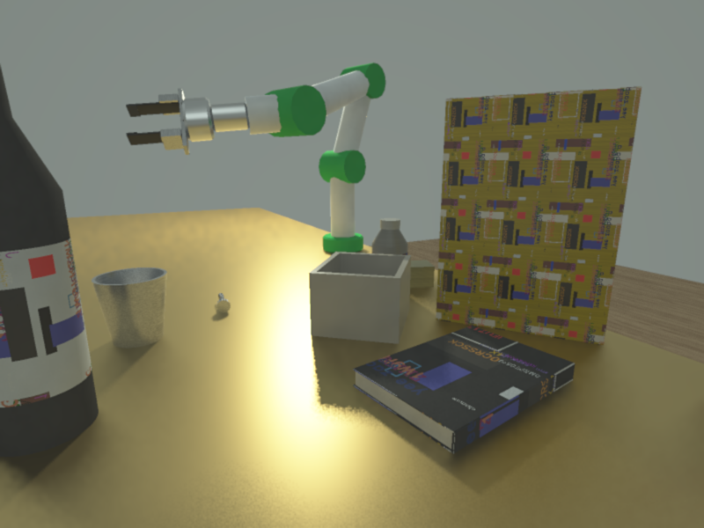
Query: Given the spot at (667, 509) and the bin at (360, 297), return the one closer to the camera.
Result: spot at (667, 509)
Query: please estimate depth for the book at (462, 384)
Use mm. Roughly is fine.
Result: 370
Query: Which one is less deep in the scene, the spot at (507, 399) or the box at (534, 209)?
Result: spot at (507, 399)
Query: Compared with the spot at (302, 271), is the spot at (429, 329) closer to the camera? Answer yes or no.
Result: Yes
